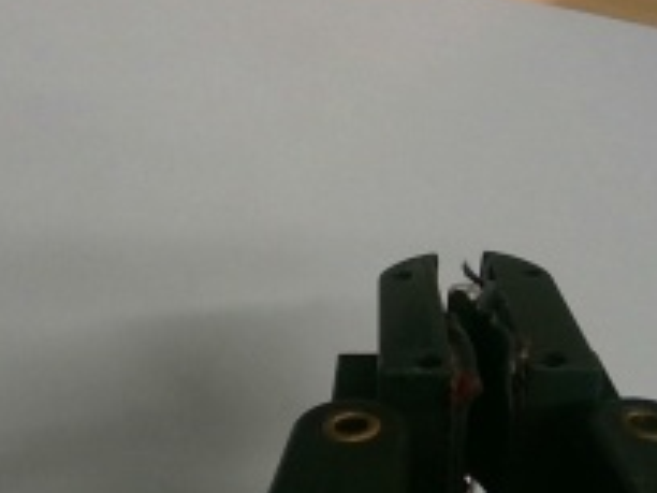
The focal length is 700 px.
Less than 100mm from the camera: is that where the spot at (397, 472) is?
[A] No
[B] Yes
B
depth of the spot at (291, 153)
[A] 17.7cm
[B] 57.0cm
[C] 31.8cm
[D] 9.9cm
A
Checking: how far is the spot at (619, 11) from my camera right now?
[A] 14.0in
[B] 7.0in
A
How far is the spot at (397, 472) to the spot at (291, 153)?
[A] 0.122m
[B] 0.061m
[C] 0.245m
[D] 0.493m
A
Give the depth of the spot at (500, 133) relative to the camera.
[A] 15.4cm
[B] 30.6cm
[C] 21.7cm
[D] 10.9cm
C
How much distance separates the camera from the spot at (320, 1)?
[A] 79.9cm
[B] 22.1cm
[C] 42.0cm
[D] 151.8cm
B
